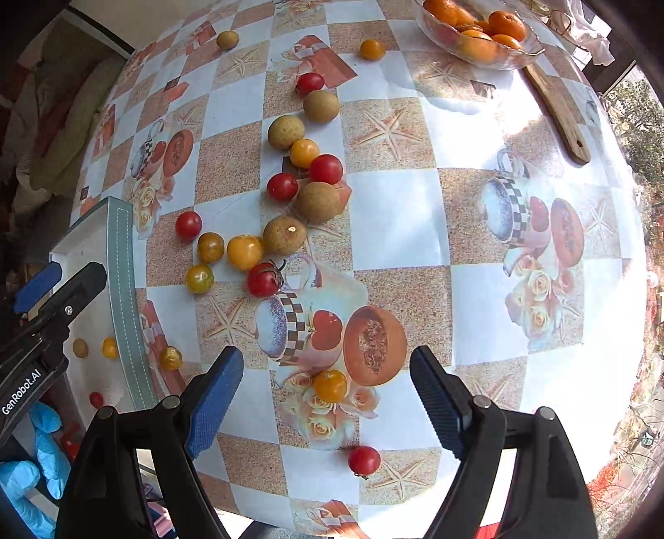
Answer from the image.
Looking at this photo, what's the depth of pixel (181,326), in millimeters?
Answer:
Approximately 190mm.
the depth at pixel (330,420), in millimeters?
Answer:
That's 164mm.
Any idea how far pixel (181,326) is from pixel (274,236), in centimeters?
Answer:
Roughly 12.1cm.
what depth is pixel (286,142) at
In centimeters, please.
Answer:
Around 15.4cm.
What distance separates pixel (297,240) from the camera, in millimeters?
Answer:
Looks like 151mm.
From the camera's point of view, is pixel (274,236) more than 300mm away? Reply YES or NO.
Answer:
NO
